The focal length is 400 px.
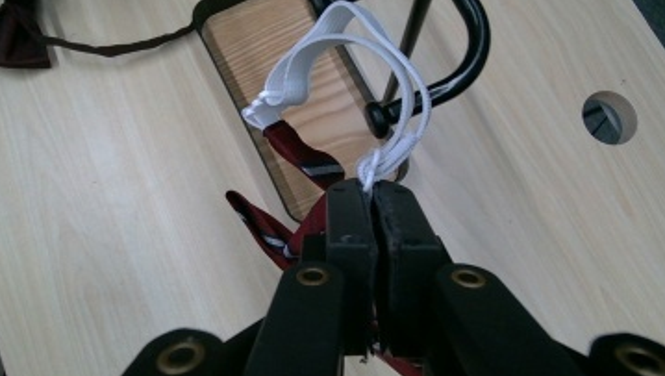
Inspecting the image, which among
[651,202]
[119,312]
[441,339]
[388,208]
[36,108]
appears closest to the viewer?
[441,339]

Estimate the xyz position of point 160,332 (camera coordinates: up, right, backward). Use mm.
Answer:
(-107, -128, -297)

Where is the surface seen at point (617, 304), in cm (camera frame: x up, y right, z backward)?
(-9.3, 22.8, -32.5)

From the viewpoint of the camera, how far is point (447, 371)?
0.221 ft

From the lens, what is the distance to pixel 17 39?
0.315m

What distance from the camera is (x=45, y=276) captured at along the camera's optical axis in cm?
29.7

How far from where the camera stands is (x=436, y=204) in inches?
12.96

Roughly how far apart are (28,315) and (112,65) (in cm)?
20.4

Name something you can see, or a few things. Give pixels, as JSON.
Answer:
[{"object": "red striped bow tie", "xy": [304, 158]}]

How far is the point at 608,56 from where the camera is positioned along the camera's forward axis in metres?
0.363

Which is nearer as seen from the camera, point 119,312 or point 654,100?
point 119,312

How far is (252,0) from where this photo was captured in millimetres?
337

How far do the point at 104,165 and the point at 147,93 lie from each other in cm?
6.8

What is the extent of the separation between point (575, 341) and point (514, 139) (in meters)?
0.167

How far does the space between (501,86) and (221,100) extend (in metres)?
0.240

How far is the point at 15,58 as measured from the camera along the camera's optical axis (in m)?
0.311

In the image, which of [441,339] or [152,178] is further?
[152,178]

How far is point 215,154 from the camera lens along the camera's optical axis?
32.3 cm
